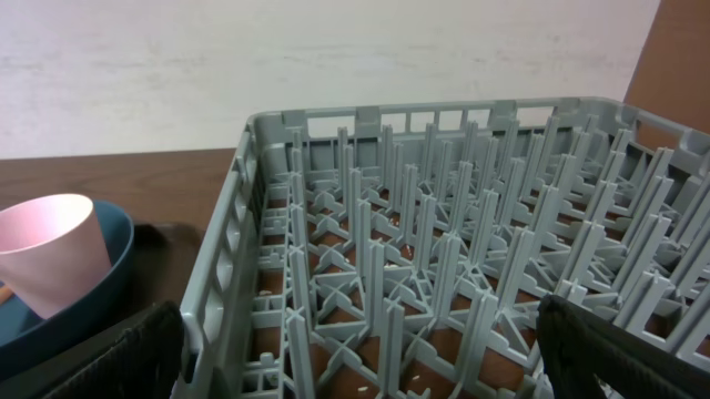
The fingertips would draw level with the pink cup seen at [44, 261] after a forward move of 13.6 centimeters.
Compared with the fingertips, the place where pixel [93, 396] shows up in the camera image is lower.
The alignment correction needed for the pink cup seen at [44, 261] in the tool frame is 21.7 centimeters to the left and 7.4 centimeters down.
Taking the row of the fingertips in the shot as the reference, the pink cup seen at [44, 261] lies above it.
